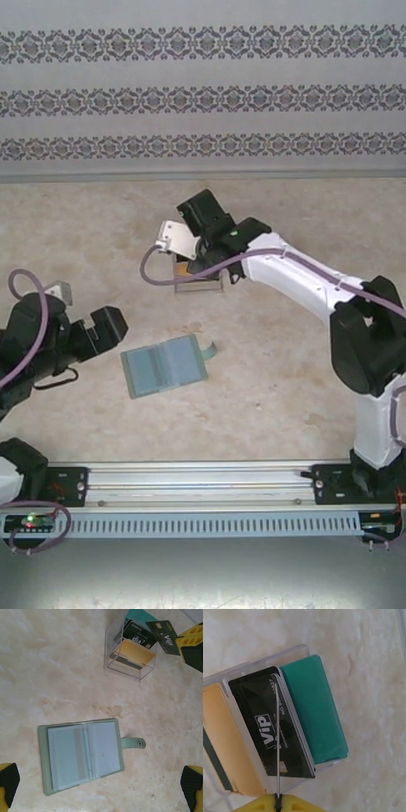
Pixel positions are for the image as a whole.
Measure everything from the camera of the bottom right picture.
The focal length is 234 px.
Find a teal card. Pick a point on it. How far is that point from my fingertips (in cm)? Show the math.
Where the fingertips would meet: at (279, 807), depth ≈ 9.3 cm
Teal card: at (313, 711), depth ≈ 18.2 cm
Ahead = object depth - fingertip depth = 18.2 - 9.3 = 8.9 cm
Right of the fingertips ≈ 2.7 cm
Down from the fingertips ≈ -4.2 cm
Distance = √(ahead² + right² + down²) = √(8.9² + 2.7² + (-4.2)²) = 10.2 cm
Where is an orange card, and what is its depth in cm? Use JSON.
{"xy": [227, 741], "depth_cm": 17.1}
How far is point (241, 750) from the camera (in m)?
0.167
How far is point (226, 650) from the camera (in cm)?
20.9
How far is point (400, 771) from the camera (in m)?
0.358
